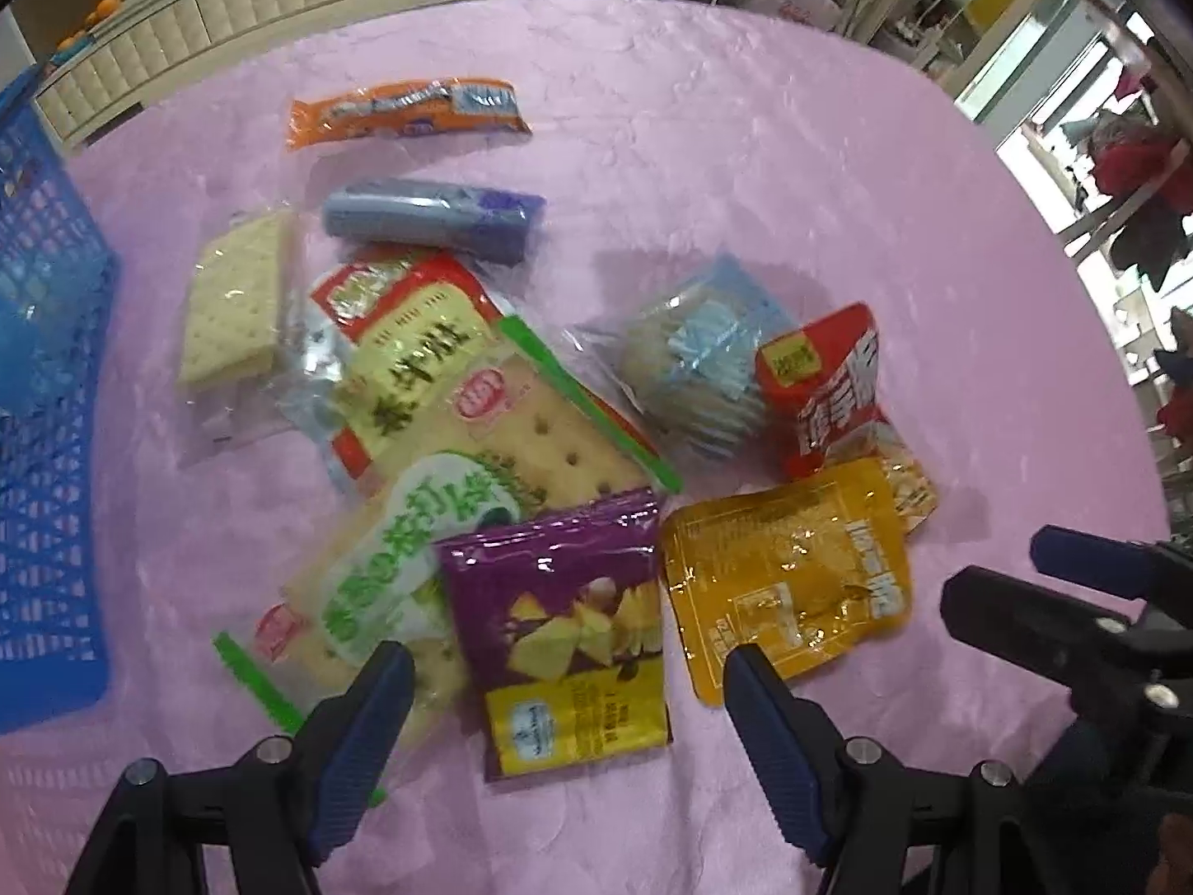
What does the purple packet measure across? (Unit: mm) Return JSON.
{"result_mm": 46}
